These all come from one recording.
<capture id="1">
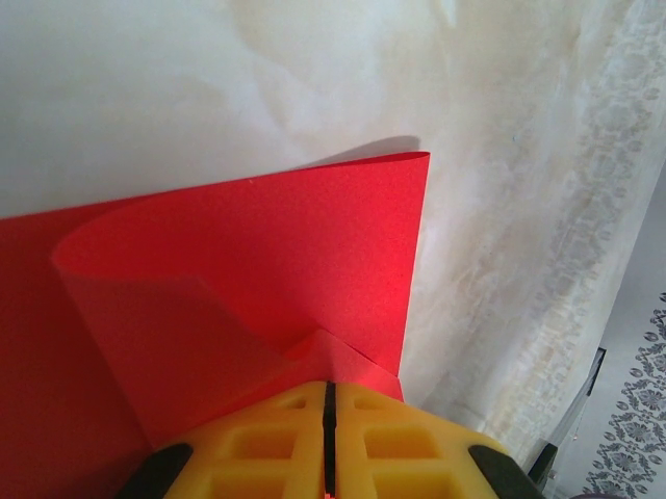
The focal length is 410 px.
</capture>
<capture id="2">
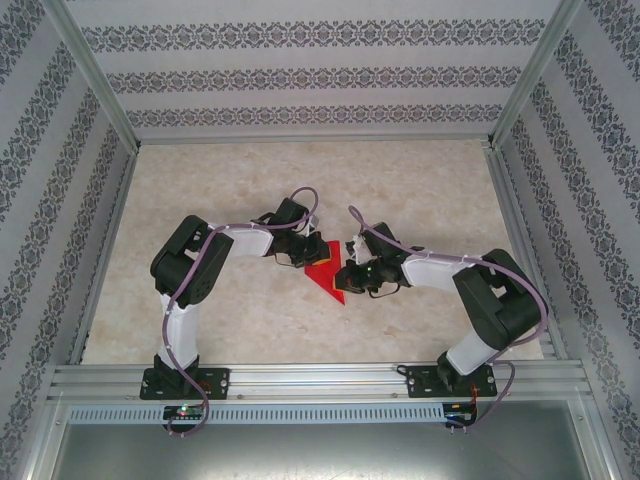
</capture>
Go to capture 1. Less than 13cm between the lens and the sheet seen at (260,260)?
Yes.
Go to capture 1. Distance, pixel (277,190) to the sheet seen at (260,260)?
1.2cm.
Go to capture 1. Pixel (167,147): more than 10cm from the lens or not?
No.
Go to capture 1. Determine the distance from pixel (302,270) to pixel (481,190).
7.3cm.
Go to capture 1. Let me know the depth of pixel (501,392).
21.7cm.
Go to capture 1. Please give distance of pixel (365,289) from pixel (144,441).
5.1cm.
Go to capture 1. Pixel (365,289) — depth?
9.1cm.
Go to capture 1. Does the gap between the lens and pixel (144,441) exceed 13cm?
No.
